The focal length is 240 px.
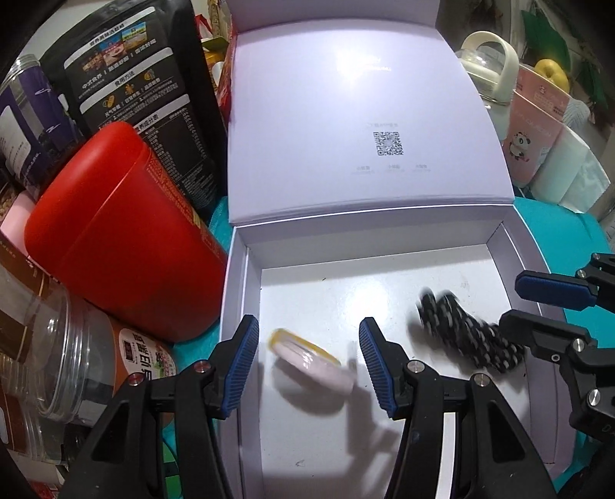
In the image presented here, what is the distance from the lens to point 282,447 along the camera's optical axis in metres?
0.118

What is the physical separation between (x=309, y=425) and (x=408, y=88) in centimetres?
25.5

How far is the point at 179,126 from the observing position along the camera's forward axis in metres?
0.151

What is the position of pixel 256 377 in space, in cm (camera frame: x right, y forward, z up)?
(-3.3, 14.4, -8.0)

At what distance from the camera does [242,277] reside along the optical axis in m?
0.151

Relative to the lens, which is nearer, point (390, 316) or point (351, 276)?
point (390, 316)

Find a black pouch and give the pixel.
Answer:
[138,85]

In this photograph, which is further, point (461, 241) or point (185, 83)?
point (461, 241)

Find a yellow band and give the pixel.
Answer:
[311, 365]

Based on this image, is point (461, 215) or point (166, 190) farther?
point (461, 215)

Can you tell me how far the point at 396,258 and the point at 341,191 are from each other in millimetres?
77

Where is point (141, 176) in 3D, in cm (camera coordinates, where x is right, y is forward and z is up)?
(-8.3, 9.3, 4.2)

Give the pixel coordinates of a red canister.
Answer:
[127, 238]

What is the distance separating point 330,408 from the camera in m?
0.131

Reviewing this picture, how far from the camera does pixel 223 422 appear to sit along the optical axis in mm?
90

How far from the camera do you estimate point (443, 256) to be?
0.177 metres

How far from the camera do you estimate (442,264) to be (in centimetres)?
17.4

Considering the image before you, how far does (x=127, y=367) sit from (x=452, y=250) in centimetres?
25.4

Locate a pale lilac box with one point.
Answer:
(511, 246)

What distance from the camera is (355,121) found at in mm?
140

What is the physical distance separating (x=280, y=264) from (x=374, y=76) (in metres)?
0.173
